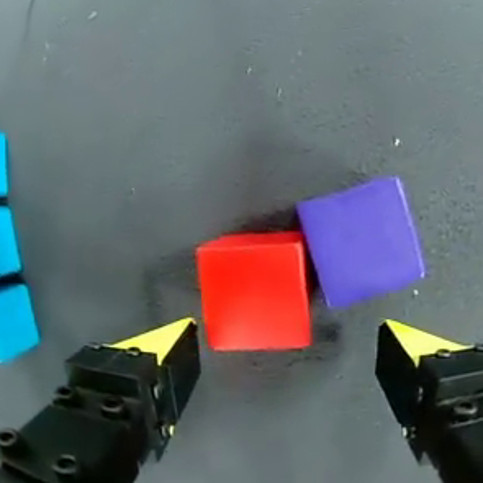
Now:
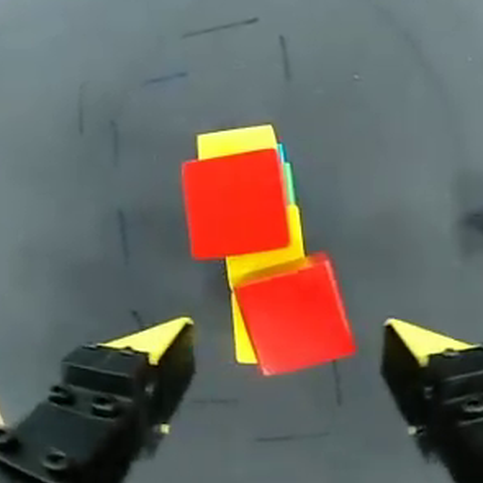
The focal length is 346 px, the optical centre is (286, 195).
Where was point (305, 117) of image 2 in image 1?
[30, 81]
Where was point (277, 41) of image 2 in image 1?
out of view
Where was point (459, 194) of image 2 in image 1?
[236, 183]
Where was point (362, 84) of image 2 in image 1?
[101, 18]
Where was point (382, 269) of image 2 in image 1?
[106, 303]
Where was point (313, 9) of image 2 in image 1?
out of view
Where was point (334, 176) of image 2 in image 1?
[48, 159]
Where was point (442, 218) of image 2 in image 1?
[201, 229]
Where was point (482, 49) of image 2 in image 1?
out of view
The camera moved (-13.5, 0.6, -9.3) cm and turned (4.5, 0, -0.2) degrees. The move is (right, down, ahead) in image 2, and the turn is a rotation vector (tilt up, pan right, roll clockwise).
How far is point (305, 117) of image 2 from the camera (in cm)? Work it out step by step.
Same point in image 1: (30, 81)
Lens distortion: too large to triangulate
Depth ~ 22.3 cm
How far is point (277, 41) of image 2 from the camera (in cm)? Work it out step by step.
Same point in image 1: out of view, so can't triangulate
Depth ~ 22.9 cm
